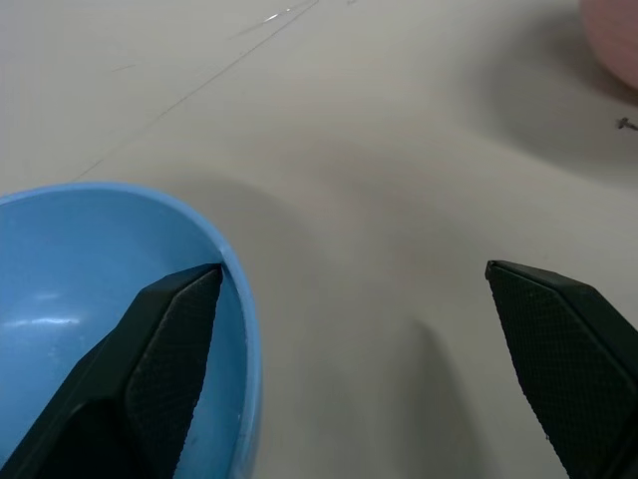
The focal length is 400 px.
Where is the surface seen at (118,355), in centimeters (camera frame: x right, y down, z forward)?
(-3.1, 1.8, 6.1)

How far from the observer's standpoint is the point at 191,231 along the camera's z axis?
0.372ft

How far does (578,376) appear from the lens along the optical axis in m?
0.07

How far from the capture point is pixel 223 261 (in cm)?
10.1

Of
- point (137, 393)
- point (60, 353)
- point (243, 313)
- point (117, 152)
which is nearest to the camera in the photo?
point (137, 393)

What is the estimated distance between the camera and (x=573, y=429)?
68mm

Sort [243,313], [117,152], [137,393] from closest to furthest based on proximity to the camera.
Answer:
1. [137,393]
2. [243,313]
3. [117,152]

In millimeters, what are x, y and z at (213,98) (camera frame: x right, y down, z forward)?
(-69, -94, 257)

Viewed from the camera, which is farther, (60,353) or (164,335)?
(60,353)

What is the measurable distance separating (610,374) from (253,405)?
0.07 metres

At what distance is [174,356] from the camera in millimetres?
70

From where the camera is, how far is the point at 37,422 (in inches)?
2.16

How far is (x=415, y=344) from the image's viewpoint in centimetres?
13.5

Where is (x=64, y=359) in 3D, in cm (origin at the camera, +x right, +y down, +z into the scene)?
(-9.5, 4.4, 14.4)

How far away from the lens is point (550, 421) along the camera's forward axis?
7.4 centimetres

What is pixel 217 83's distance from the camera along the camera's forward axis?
26.5 centimetres

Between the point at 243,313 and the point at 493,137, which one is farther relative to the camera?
the point at 493,137

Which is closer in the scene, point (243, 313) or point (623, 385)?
point (623, 385)

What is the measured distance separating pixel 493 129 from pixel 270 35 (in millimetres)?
180

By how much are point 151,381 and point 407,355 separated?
9.3 centimetres

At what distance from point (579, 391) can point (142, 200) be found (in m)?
0.12

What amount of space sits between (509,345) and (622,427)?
3.4cm
